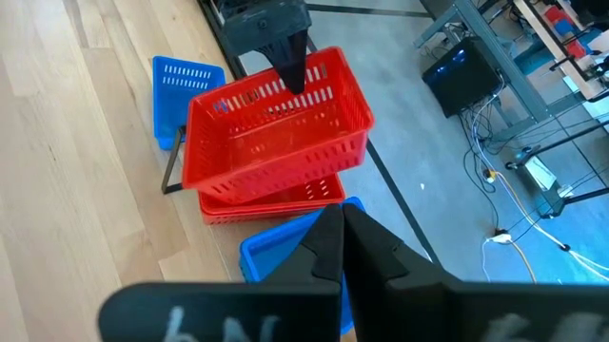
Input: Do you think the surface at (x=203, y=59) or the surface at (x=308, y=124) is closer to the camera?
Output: the surface at (x=308, y=124)
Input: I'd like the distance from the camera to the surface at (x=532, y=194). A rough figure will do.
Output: 2.8 meters
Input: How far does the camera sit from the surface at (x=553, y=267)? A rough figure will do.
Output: 2.5 meters
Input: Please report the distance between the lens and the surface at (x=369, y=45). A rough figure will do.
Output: 2.6 meters
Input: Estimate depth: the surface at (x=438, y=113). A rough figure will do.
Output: 2.7 meters
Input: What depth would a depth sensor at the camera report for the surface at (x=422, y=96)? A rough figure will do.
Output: 2.7 meters
